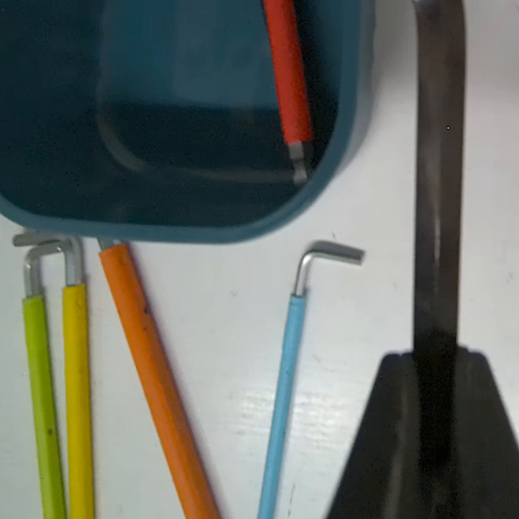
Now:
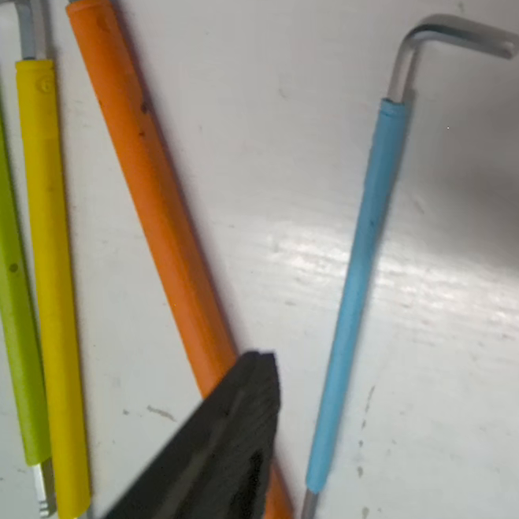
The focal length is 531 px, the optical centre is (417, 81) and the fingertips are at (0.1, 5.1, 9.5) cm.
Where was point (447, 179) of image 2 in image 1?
[333, 340]
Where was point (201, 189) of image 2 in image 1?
[181, 361]
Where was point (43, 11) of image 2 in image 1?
[80, 253]
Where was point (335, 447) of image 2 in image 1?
out of view
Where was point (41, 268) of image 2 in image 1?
[71, 429]
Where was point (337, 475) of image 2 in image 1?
out of view
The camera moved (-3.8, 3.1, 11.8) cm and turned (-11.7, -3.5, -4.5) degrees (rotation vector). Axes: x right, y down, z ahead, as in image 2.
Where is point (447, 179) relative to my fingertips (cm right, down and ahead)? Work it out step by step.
Same point in image 1: (333, 340)
Lens distortion: small
Corrected for the turn = (333, 340) rotated by (11.7, 3.5, 4.5) degrees = (356, 210)
Parallax in x = 356 - 447 = -91 px
Pixels from centre = 356 - 417 = -61 px
Depth = (focal length * move right - pixels from centre * move ahead) / parallax = (531 * (-3.8) - (-61) * 11.8) / (-91) = (-2017.8 - (-719.8)) / (-91) = -1298 / (-91) = 14.3 cm
Right of the camera = (x - centre x) * depth / focal length = (447 - 417) * 14.3 / 531 = 0.8 cm
Down from the camera = (y - centre y) * depth / focal length = (179 - 81) * 14.3 / 531 = 2.6 cm
Offset = (right, down, depth) - fingertips = (0.8, 2.6, 14.3) - (0.1, 5.1, 9.5) = (0.7, -2.5, 4.8) cm
Between the fingers? no
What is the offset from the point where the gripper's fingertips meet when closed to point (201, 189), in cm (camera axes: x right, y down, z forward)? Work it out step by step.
Same point in image 1: (181, 361)
Lens distortion: small, but non-square pixels can throw off triangulation
Depth ≈ 16.0 cm
Right of the camera ≈ -6.5 cm
Down from the camera ≈ 3.0 cm
Offset = (right, down, depth) - fingertips = (-6.5, 3.0, 16.0) - (0.1, 5.1, 9.5) = (-6.6, -2.1, 6.5) cm
Between the fingers? no
